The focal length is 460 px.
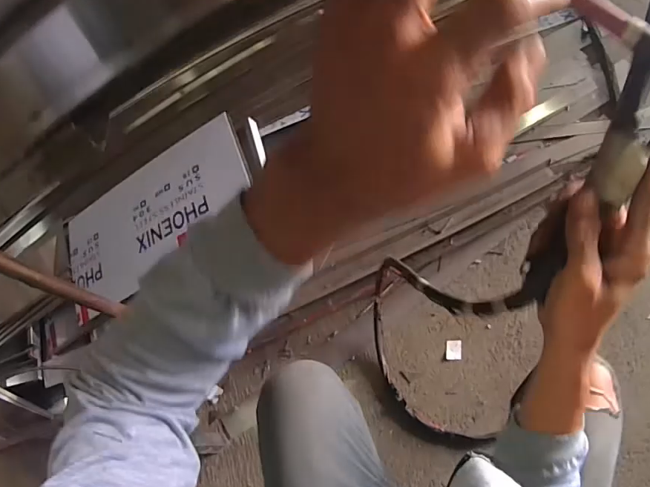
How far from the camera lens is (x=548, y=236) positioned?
1.048 ft

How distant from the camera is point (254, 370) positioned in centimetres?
100.6

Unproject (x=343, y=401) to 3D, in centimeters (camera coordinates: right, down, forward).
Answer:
(2.5, 22.2, 61.3)

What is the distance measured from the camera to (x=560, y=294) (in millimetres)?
282

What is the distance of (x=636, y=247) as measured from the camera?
0.263m

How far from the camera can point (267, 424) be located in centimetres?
60.2

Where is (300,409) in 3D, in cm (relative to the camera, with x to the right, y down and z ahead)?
(-3.3, 22.3, 58.6)

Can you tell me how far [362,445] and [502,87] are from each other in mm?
529

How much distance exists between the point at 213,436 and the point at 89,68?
2.781ft

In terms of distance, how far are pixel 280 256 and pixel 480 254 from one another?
0.752 metres

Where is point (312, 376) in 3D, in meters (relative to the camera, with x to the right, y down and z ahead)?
(-0.018, 0.187, 0.622)

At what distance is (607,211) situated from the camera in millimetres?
277

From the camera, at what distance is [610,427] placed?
0.459 m

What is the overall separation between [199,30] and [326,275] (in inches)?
29.78

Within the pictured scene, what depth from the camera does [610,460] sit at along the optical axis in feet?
1.469

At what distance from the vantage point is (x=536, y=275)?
333mm

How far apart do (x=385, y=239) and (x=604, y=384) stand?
22.91 inches
